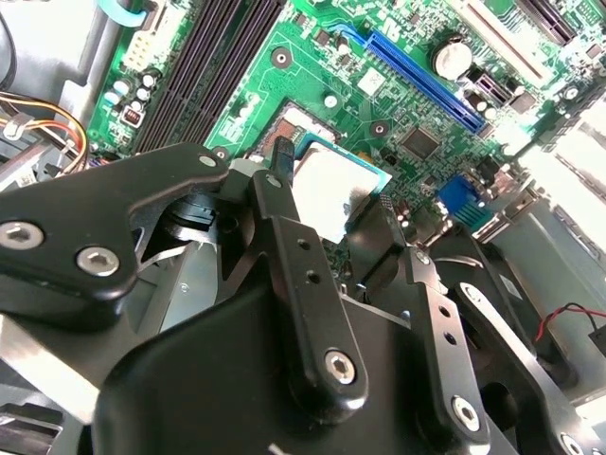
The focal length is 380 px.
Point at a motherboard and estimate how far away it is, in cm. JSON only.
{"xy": [419, 89], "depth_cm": 22.1}
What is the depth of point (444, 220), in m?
0.28
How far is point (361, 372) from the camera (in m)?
0.07
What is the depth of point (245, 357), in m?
0.07
